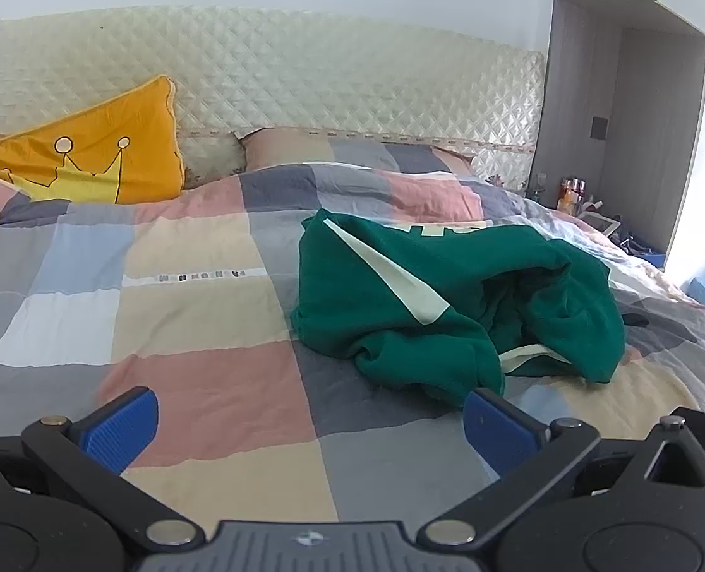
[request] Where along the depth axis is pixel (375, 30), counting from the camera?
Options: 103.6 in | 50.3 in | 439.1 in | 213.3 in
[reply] 50.3 in
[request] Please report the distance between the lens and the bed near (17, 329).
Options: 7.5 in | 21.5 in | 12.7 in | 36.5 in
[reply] 21.5 in
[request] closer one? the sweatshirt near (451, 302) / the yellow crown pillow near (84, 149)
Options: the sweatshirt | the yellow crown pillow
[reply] the sweatshirt
